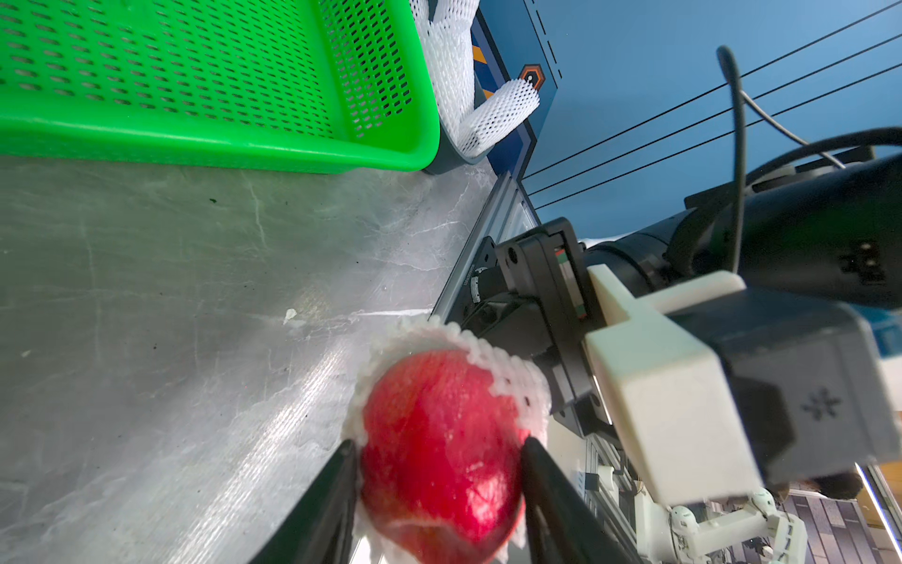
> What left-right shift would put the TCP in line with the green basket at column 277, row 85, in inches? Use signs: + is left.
5.7
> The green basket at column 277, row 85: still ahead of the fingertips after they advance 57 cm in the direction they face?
No
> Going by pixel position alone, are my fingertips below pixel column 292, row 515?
No
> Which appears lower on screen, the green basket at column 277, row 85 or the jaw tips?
The jaw tips
